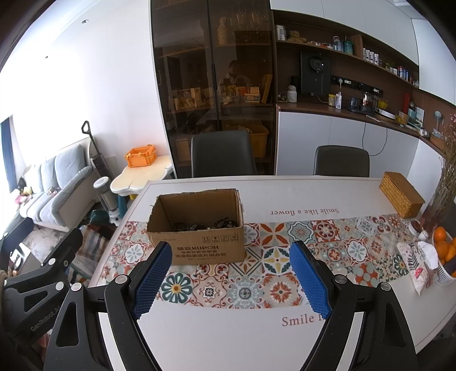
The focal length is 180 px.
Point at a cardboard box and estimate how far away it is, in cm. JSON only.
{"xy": [222, 245], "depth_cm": 40.9}
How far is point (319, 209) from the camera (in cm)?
61.3
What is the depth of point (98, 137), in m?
1.61
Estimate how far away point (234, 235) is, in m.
0.39
